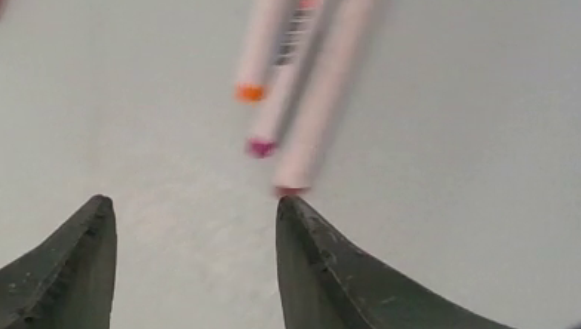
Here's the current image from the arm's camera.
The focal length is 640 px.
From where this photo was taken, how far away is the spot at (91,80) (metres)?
The depth is 0.278 metres.

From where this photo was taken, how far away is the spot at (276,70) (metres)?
The depth is 0.235 metres.

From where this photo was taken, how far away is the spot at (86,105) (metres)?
The depth is 0.283 metres.

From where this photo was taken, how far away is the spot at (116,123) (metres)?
The depth is 0.279 metres.

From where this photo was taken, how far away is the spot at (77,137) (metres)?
The depth is 0.290 metres.

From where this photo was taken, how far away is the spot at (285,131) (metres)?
The depth is 0.247 metres.

